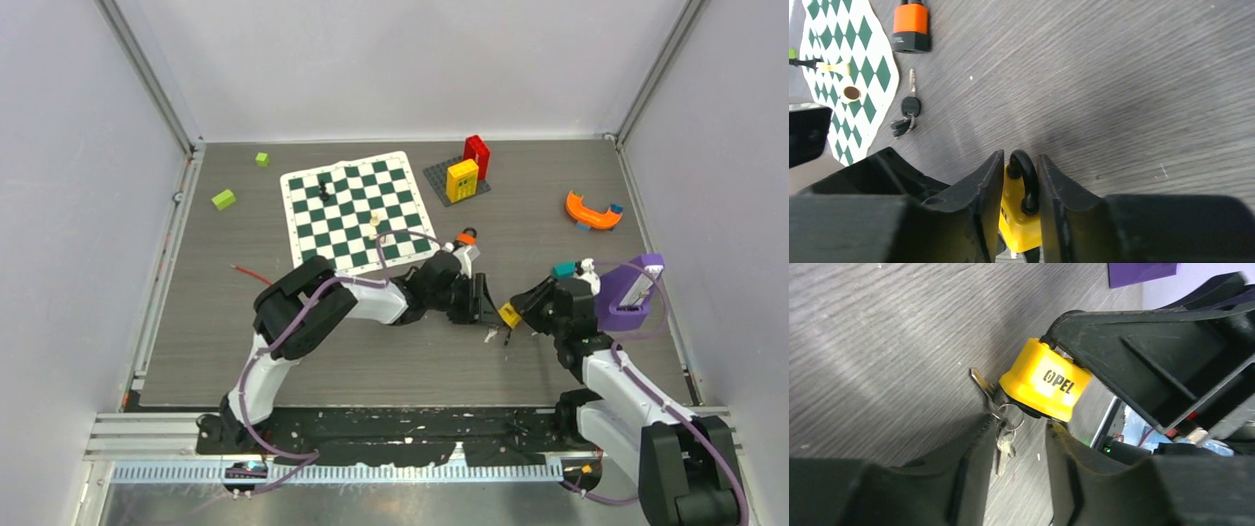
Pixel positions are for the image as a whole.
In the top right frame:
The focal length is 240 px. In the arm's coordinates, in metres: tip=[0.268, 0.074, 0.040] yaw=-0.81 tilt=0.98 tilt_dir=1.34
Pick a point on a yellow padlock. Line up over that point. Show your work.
Yellow padlock: at (1022, 219)
Going straight down, the gripper lands at: (1018, 158)
Offset right in the image ≈ 0.012 m
Offset up in the image ≈ -0.032 m
Image right, in the arm's axes = (cos(yaw), sin(yaw)) = (cos(-0.81), sin(-0.81)) = (0.689, -0.724)
Image up, in the arm's axes = (-sin(yaw), cos(yaw)) = (0.724, 0.689)
Move = offset right × image right + offset up × image up = 0.012 × (0.689, -0.724) + (-0.032) × (0.724, 0.689) = (-0.015, -0.031) m
Target = tip + move = (0.268, 0.074) + (-0.015, -0.031) = (0.253, 0.043) m
Length of the move = √((-0.015)² + (-0.031)²) = 0.034 m
Lined up before the move (within 0.02 m)? 0.034 ≥ 0.02, so no
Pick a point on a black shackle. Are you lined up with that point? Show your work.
Black shackle: at (1026, 178)
Going straight down, the gripper lands at: (1018, 158)
Offset right in the image ≈ 0.016 m
Offset up in the image ≈ -0.007 m
Image right, in the arm's axes = (cos(yaw), sin(yaw)) = (cos(-0.81), sin(-0.81)) = (0.689, -0.724)
Image up, in the arm's axes = (-sin(yaw), cos(yaw)) = (0.724, 0.689)
Move = offset right × image right + offset up × image up = 0.016 × (0.689, -0.724) + (-0.007) × (0.724, 0.689) = (0.006, -0.016) m
Target = tip + move = (0.268, 0.074) + (0.006, -0.016) = (0.274, 0.058) m
Length of the move = √(0.006² + (-0.016)²) = 0.017 m
Lined up (within 0.02 m)? 0.017 < 0.02, so yes
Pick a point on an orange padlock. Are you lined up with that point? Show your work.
Orange padlock: at (912, 24)
Going straight down, the gripper lands at: (1018, 158)
Offset right in the image ≈ -0.133 m
Offset up in the image ≈ 0.108 m
Image right, in the arm's axes = (cos(yaw), sin(yaw)) = (cos(-0.81), sin(-0.81)) = (0.689, -0.724)
Image up, in the arm's axes = (-sin(yaw), cos(yaw)) = (0.724, 0.689)
Move = offset right × image right + offset up × image up = -0.133 × (0.689, -0.724) + 0.108 × (0.724, 0.689) = (-0.013, 0.171) m
Target = tip + move = (0.268, 0.074) + (-0.013, 0.171) = (0.255, 0.245) m
Length of the move = √((-0.013)² + 0.171²) = 0.171 m
Lined up (within 0.02 m)? 0.171 ≥ 0.02, so no
